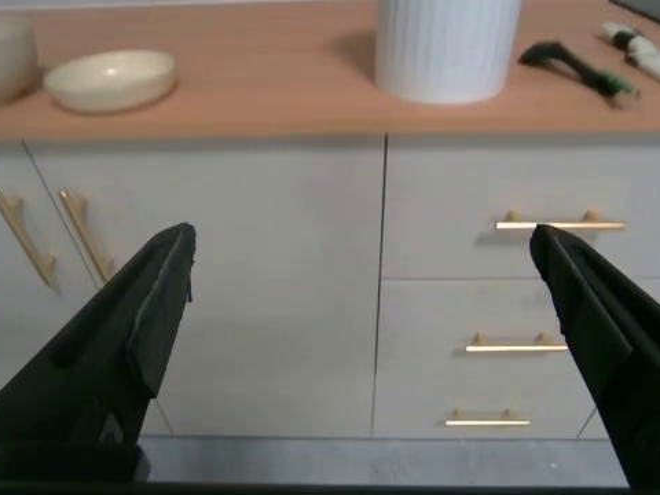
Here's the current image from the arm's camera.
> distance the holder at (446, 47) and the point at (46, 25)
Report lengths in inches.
29 in
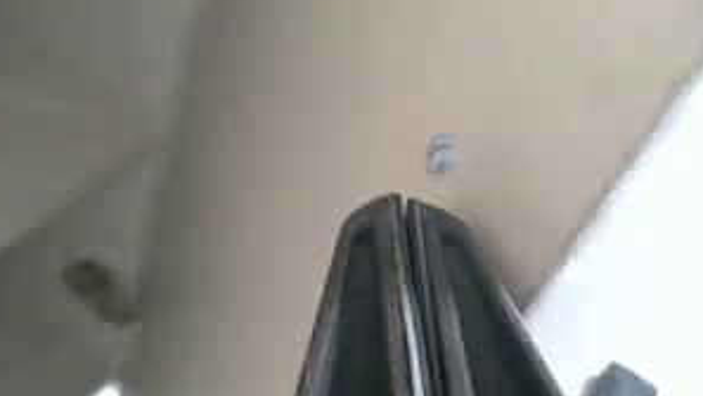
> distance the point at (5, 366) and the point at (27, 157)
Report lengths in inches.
10 in
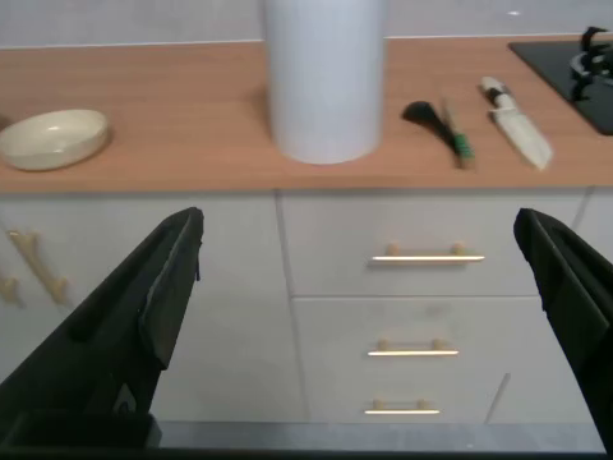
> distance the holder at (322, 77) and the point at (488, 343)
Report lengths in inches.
21 in
